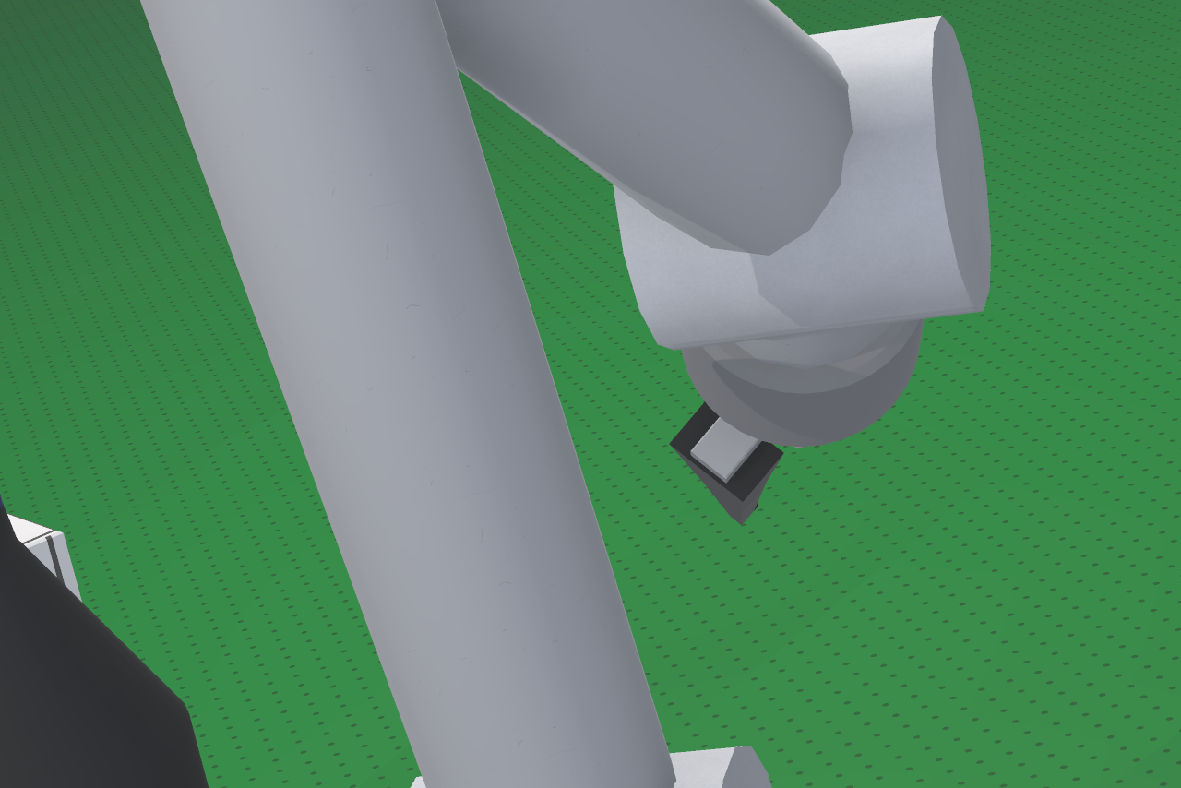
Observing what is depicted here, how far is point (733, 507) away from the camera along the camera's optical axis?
1.10 m

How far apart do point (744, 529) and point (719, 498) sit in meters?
0.39

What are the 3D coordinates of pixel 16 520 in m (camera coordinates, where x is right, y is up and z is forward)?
(-0.179, -0.040, 1.057)

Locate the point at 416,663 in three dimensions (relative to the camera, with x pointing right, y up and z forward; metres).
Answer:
(-0.040, -0.063, 0.784)

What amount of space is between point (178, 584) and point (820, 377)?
68.0cm

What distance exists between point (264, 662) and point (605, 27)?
0.74m

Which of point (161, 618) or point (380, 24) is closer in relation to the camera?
point (380, 24)

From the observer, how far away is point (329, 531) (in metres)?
1.60

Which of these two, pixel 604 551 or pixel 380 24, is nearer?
pixel 380 24

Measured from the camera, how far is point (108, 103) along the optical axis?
262.9 centimetres

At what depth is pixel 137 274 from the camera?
83.57 inches

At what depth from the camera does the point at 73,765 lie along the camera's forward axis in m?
0.77

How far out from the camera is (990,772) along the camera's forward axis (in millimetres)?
1218

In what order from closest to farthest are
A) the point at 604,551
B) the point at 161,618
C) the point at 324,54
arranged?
the point at 324,54 → the point at 604,551 → the point at 161,618

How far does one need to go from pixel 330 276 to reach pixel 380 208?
1.9 centimetres

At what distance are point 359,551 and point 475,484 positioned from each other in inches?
1.41

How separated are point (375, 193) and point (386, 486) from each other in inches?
2.92

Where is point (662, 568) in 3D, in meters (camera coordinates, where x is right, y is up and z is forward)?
(0.031, -0.076, 1.470)

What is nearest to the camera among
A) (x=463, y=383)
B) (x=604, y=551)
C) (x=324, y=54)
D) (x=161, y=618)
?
(x=324, y=54)

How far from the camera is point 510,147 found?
7.336 feet

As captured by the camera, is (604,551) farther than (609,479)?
No

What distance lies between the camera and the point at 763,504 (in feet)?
4.98

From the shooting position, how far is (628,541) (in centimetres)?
151.0
